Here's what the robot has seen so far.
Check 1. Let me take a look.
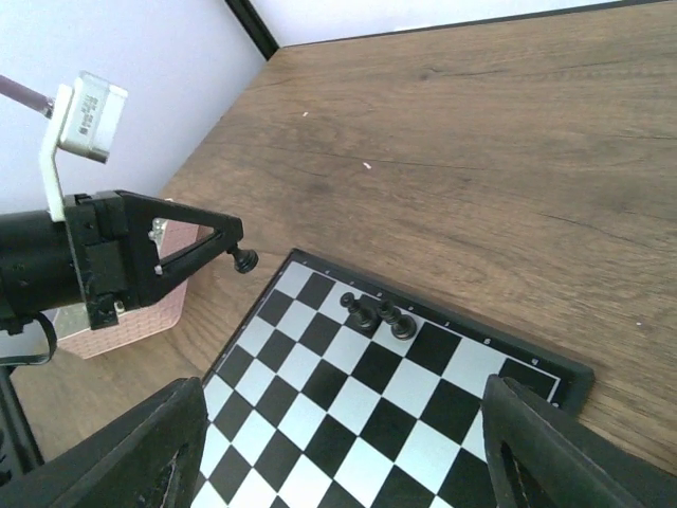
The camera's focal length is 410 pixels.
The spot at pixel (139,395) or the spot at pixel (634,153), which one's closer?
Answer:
the spot at pixel (634,153)
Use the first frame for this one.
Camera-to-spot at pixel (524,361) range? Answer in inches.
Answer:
10.2 inches
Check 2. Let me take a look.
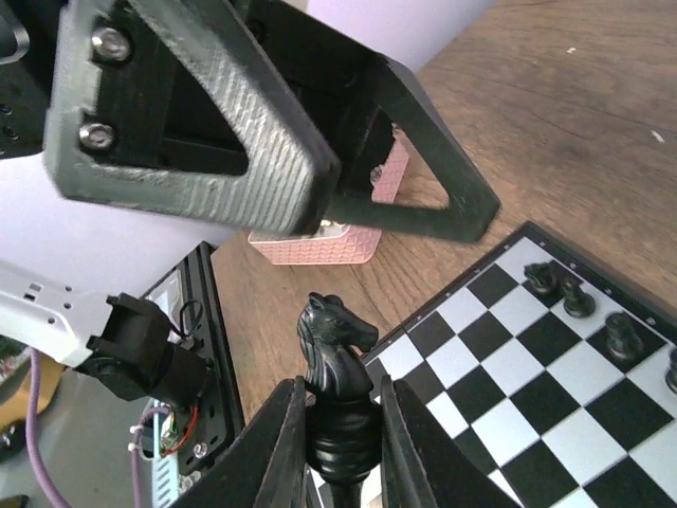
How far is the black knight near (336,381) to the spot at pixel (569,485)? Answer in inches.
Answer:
8.8 inches
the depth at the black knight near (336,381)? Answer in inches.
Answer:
3.5 inches
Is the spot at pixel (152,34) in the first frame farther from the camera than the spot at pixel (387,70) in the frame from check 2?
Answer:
yes
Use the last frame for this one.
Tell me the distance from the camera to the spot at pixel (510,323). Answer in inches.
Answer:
12.2 inches
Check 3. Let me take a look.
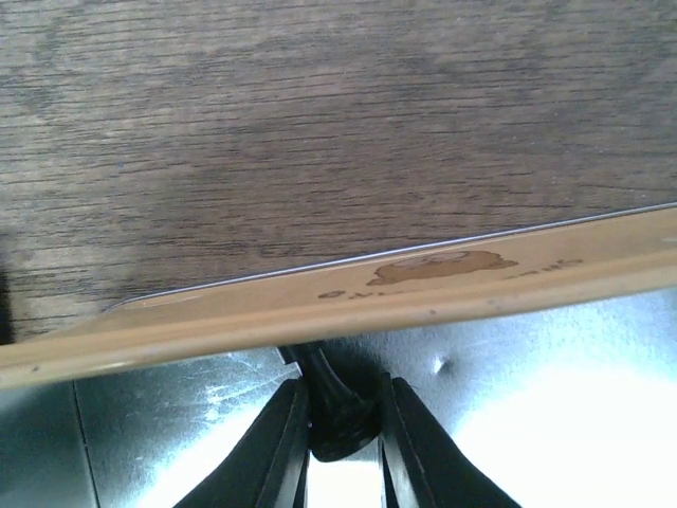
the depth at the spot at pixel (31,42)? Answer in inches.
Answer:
3.9 inches
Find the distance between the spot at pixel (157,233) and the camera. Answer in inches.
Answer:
4.0 inches
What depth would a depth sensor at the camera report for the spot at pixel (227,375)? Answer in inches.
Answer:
4.0 inches
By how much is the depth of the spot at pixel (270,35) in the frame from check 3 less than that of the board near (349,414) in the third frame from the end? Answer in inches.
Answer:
7.9 inches
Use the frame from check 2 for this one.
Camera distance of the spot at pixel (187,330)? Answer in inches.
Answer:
22.8 inches
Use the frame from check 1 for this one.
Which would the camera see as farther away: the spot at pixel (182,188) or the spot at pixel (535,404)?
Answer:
the spot at pixel (182,188)
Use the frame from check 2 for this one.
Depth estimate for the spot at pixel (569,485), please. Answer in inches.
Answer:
9.2 inches
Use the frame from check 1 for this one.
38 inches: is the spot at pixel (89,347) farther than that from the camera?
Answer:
no
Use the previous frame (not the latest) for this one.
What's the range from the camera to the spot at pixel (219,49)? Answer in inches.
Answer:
3.0 inches
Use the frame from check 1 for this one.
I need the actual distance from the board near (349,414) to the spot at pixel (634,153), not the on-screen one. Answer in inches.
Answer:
11.6 inches
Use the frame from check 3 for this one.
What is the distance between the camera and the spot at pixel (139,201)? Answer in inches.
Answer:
4.0 inches
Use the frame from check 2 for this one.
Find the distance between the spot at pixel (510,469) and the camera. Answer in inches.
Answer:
10.0 inches
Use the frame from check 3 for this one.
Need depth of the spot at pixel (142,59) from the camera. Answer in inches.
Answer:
3.9 inches
